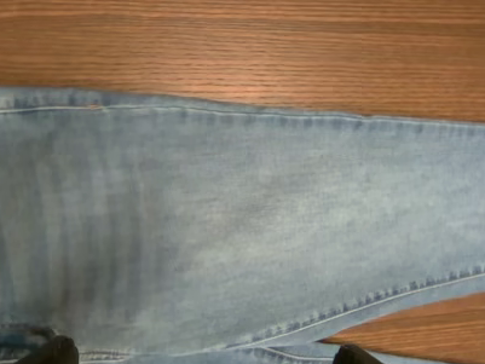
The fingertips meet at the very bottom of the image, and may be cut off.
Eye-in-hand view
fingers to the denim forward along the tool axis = 23.7 centimetres
